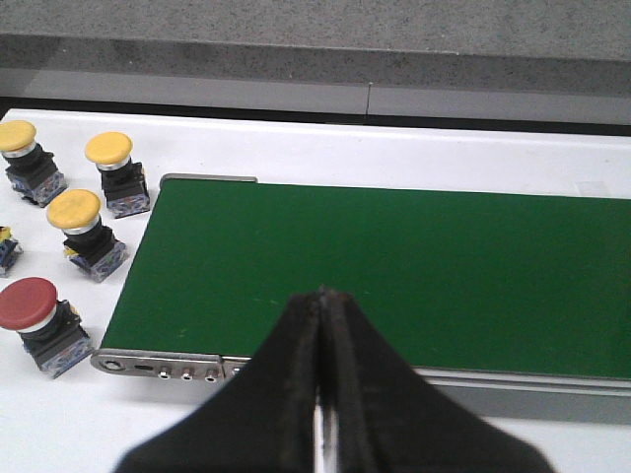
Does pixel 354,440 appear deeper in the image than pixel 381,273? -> No
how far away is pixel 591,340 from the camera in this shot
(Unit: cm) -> 30.3 cm
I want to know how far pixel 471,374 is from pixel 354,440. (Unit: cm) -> 25.0 cm
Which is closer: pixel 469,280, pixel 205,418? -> Pixel 205,418
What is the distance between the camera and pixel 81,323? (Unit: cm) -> 38.2 cm
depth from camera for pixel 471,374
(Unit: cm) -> 29.1 cm
